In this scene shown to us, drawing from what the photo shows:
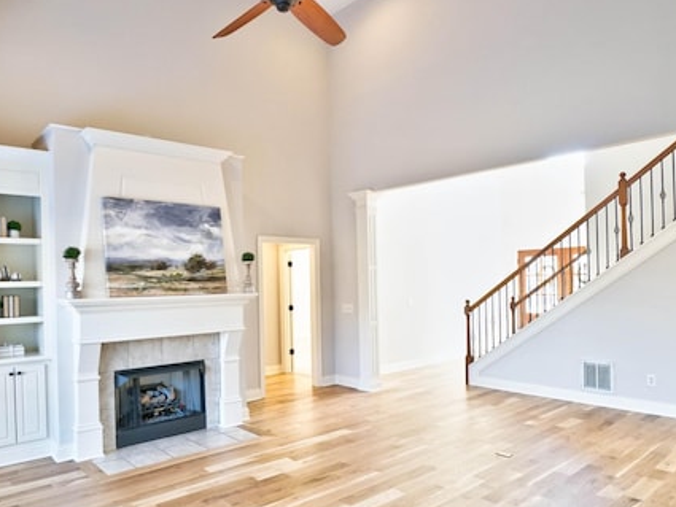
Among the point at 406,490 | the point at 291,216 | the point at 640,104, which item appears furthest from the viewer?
the point at 291,216

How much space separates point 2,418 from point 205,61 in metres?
4.66

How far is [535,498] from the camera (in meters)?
3.51

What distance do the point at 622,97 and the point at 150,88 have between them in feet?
16.2

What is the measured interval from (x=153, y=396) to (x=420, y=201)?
236 inches

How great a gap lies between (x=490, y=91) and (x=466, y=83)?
0.33 m

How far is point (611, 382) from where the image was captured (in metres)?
6.01

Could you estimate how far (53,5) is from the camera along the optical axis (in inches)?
190

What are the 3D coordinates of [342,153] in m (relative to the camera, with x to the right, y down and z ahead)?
(0.04, -1.49, 7.31)

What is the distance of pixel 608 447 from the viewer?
4607 mm

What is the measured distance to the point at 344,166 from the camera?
7.29 m

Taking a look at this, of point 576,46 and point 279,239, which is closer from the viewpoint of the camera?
point 576,46

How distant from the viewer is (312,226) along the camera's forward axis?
7159mm

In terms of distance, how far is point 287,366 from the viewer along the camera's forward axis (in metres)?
8.01

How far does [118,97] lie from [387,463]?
4.76 metres

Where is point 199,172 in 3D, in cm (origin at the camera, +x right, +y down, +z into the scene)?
(-152, -88, 514)

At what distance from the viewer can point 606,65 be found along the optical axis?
5.00 metres

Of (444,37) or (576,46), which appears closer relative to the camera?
(576,46)

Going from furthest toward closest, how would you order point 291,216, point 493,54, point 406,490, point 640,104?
point 291,216, point 493,54, point 640,104, point 406,490

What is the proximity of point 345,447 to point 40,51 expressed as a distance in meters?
5.01

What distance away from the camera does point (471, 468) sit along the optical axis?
4050 millimetres

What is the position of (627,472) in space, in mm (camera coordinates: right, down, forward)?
(2300, 1771, 4022)
